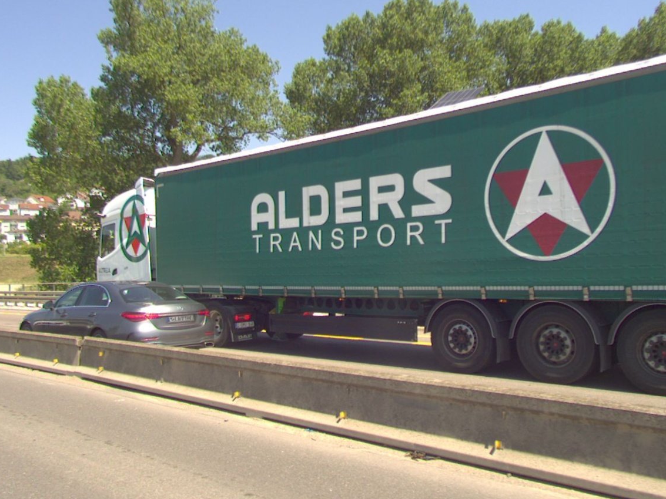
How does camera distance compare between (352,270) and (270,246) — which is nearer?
(352,270)

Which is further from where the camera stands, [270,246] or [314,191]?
[270,246]

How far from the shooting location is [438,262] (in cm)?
883

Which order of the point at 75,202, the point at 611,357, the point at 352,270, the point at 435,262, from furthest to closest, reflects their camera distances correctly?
the point at 75,202 → the point at 352,270 → the point at 435,262 → the point at 611,357

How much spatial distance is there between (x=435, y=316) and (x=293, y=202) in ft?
10.8

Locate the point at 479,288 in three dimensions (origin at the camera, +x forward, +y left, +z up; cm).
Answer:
(840, -211, -55)

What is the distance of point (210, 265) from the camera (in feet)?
41.1

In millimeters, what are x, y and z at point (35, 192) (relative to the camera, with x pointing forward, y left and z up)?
(46017, 23255, 4339)

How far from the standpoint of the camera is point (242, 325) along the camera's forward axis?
463 inches

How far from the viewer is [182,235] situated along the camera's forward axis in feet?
43.3

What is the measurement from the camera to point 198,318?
924 cm

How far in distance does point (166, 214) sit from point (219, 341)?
513cm

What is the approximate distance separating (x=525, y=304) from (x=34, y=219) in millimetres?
49145

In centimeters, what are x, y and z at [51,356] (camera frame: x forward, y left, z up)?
(924, 447, -165)

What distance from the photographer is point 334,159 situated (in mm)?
10264

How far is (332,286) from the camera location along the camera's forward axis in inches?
403

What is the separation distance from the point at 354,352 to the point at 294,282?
6.08 feet

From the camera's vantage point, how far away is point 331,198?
404 inches

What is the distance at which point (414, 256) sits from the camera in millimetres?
9177

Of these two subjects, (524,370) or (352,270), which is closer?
(524,370)

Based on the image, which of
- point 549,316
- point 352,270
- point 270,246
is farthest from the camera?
point 270,246

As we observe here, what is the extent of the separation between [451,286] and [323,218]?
2966mm

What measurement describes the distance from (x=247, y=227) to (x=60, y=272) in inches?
1496
